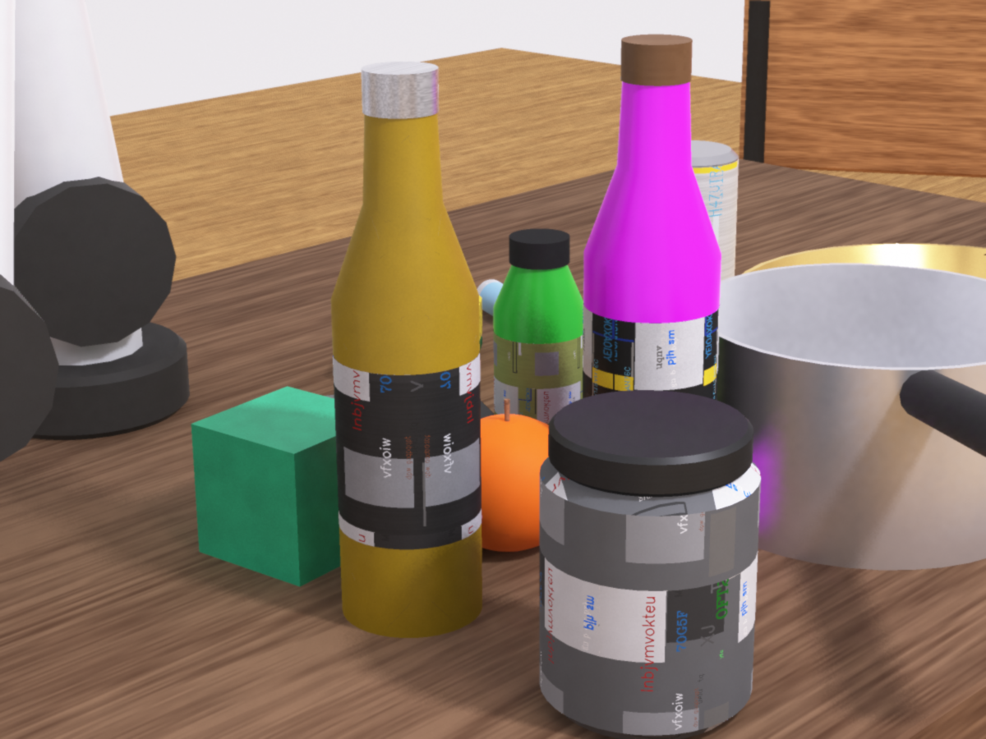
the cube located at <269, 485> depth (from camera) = 32 in
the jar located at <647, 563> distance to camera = 26 in
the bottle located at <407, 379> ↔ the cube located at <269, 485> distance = 4 in
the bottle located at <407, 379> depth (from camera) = 29 in
